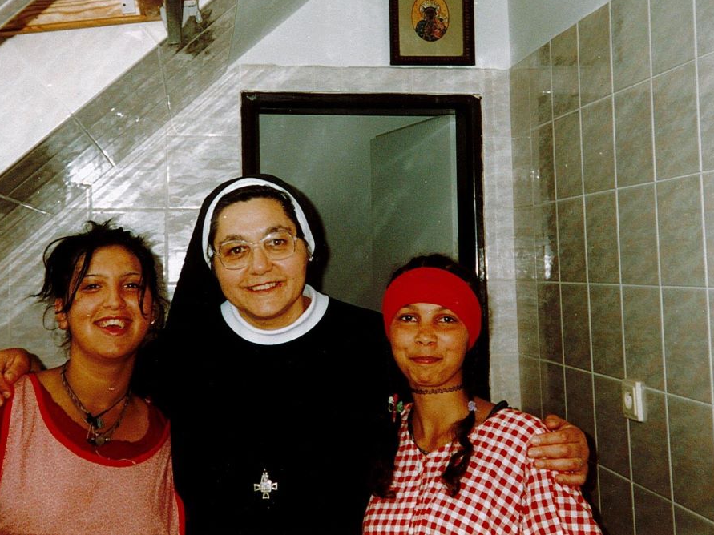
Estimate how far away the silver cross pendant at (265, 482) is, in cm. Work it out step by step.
Opposite edges: (269, 473), (254, 492)
True size: about 4.8 cm
Size in pixels = sqrt((269 - 254)^2 + (492 - 473)^2) = 24 px
Focal length: about 610 px
Depth = focal length * true size / size in pixels = 610 * 4.8 / 24 = 122.0 cm
